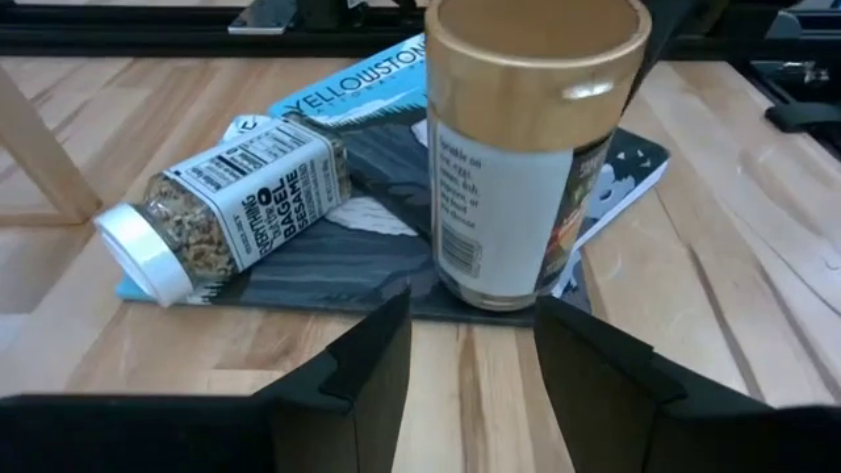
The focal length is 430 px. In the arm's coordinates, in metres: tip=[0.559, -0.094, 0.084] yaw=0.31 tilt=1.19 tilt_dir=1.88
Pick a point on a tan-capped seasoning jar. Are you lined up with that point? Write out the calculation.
Tan-capped seasoning jar: pixel (534, 145)
Where the gripper would land if lowered vertically: (451, 435)
Offset right in the picture ~ 0.020 m
Offset up in the picture ~ 0.038 m
Picture right, in the arm's axes = (cos(yaw), sin(yaw)) = (cos(0.31), sin(0.31)) = (0.952, 0.305)
Picture up, in the arm's axes = (-sin(yaw), cos(yaw)) = (-0.305, 0.952)
Move = offset right * picture right + offset up * picture up = 0.020 * (0.952, 0.305) + 0.038 * (-0.305, 0.952) = (0.007, 0.042) m
Target = tip + move = (0.559, -0.094) + (0.007, 0.042) = (0.566, -0.052) m
Distance to move = sqrt(0.007**2 + 0.042**2) = 0.043 m
Lined up (within 0.02 m)? 0.043 >= 0.02, so no
